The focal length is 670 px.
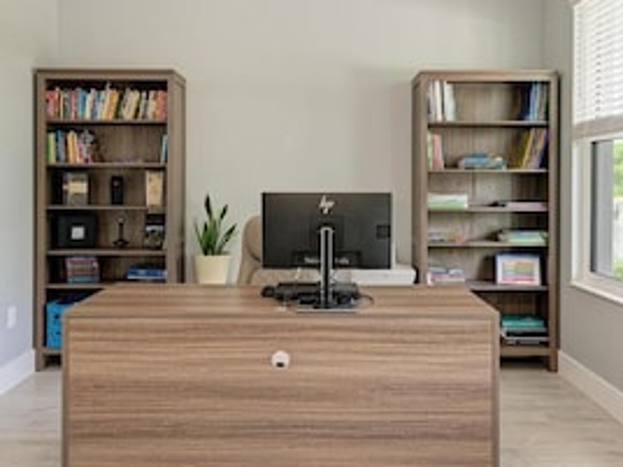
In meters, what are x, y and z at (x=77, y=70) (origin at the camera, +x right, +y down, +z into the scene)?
(-1.43, -1.00, 4.03)

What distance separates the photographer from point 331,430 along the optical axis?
248 cm

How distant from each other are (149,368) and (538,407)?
7.00ft

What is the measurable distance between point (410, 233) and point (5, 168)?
252cm

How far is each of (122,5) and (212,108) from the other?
925 mm

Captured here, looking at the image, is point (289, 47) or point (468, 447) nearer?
point (468, 447)

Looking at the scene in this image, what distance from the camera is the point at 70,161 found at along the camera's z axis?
4.17m

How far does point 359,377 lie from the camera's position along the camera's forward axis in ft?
8.06

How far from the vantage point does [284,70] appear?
4473 mm

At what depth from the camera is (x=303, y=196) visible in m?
2.70

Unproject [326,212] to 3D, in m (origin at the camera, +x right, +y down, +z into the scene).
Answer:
(0.06, -0.09, 2.68)

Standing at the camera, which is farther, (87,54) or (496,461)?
(87,54)

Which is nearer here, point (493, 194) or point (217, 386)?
point (217, 386)

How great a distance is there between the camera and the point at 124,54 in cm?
446

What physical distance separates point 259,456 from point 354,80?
275 cm

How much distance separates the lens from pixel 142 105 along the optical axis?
421 centimetres

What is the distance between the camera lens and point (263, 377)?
2.47 m

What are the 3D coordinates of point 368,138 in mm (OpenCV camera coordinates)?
(386, -655, 4501)

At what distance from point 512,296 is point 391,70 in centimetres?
170

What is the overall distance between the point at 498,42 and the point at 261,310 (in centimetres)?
291

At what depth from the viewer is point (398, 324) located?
244 centimetres
